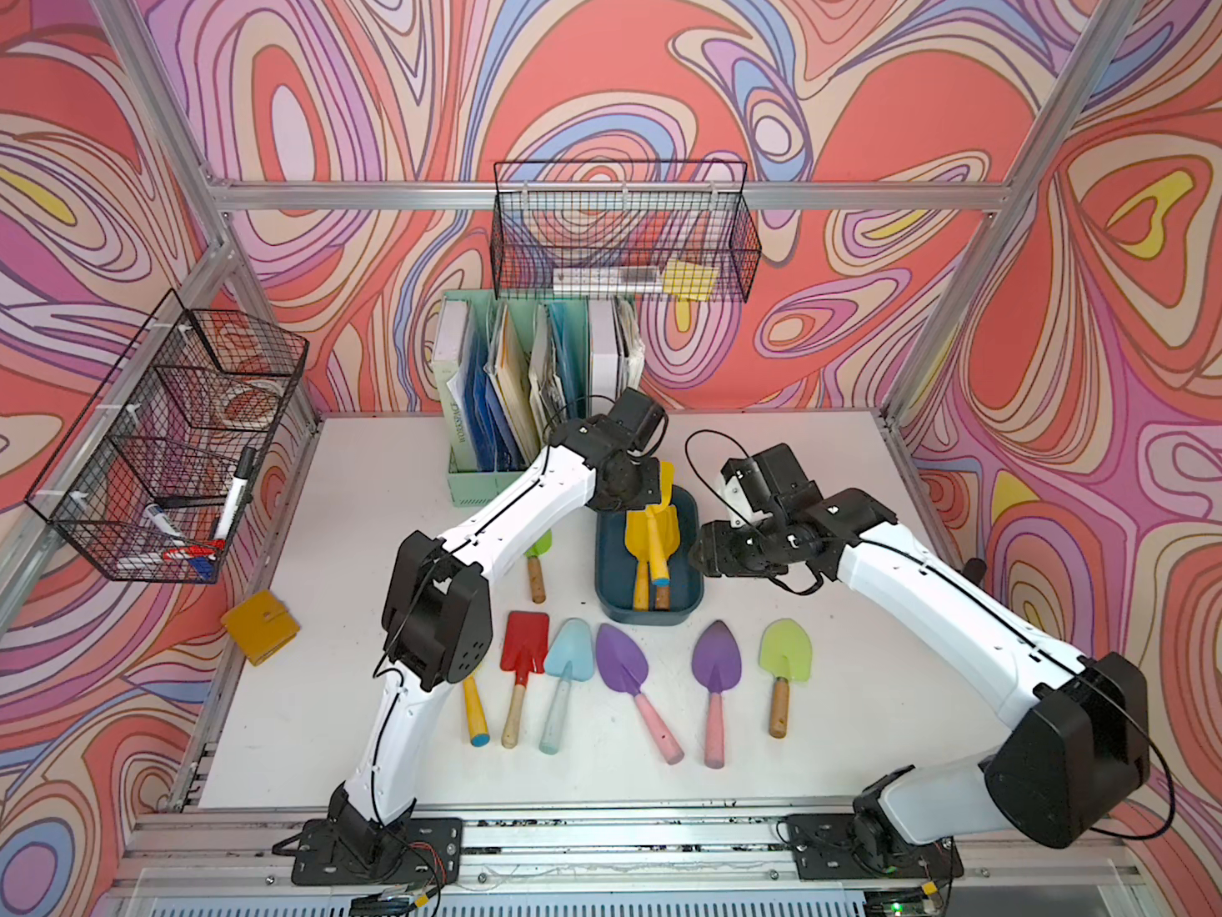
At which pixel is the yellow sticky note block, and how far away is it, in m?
(263, 626), 0.941 m
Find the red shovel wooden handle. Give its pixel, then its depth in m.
(524, 638), 0.920 m
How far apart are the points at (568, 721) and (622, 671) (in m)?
0.105
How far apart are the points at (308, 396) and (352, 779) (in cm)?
80.1
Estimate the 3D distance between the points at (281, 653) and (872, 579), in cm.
82.2
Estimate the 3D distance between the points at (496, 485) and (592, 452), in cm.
41.7
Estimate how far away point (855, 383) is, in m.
1.229
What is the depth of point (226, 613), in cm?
94.6
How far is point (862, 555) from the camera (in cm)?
54.1
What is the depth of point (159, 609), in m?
0.834
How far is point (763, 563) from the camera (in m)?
0.693
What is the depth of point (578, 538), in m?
1.052
